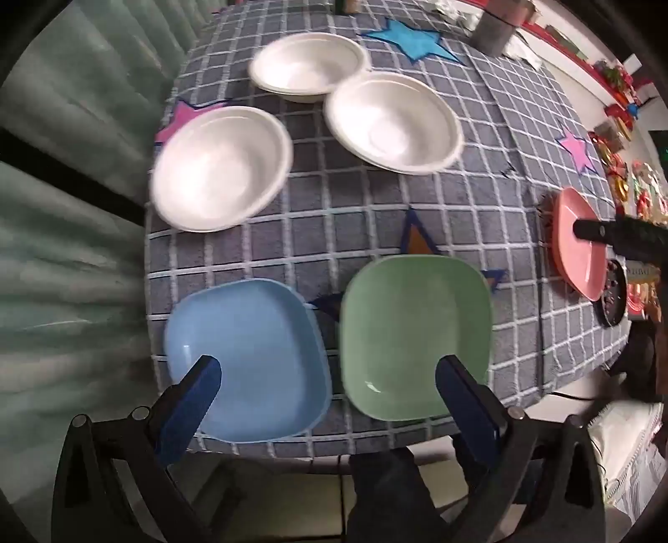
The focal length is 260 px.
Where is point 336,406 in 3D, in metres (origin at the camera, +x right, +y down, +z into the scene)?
(0.006, 0.114, 0.213)

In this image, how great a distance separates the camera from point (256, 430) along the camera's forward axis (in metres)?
0.206

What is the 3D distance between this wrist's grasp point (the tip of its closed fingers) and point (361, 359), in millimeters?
96

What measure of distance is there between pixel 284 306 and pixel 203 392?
13.8cm

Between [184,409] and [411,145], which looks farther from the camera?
[411,145]

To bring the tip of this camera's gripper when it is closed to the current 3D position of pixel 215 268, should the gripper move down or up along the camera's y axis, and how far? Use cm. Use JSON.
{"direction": "up", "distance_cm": 4.6}

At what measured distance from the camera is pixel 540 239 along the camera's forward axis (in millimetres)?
224

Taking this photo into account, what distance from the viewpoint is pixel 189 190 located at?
0.706ft

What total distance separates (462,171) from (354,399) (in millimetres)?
252

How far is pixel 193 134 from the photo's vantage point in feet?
0.659

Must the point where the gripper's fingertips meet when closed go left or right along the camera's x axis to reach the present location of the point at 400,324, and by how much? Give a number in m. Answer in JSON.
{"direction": "right", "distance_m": 0.063}

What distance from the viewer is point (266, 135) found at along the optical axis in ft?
0.667

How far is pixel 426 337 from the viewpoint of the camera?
0.218 meters

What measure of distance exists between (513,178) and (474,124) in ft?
0.267

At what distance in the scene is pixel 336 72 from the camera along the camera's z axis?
0.228 meters

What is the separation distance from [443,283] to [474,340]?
66mm

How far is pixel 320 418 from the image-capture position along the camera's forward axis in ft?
0.695

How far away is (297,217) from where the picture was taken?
0.224 meters

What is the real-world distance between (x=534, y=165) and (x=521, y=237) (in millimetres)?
115

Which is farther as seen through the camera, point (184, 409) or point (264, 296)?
point (264, 296)

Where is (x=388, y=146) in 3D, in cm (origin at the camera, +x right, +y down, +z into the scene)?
(5.9, -13.3, 22.6)

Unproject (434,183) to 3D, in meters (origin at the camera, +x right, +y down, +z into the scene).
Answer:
(0.105, -0.096, 0.227)

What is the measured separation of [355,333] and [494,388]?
0.169 m

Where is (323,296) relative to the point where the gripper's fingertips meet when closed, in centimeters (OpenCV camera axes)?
(-0.5, -2.1, 8.9)

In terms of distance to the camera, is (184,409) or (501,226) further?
(501,226)
